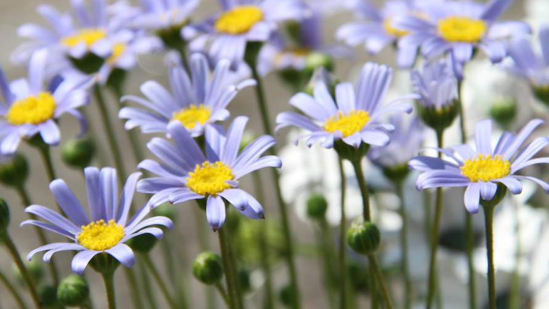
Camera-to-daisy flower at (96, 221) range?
It's roughly 22.3 centimetres from the lens.

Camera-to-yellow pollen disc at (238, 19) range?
It's roughly 26.5 centimetres from the lens.

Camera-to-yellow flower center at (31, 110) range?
It's roughly 24.5 centimetres from the lens.

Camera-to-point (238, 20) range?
It's roughly 26.4 centimetres from the lens.

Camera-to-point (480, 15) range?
It's roughly 25.4 centimetres from the lens.

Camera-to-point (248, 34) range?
It's roughly 25.7 centimetres from the lens.

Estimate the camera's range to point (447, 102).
It's about 23.0 centimetres away.

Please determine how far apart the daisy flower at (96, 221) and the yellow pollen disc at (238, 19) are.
That's roughly 6.7 centimetres.

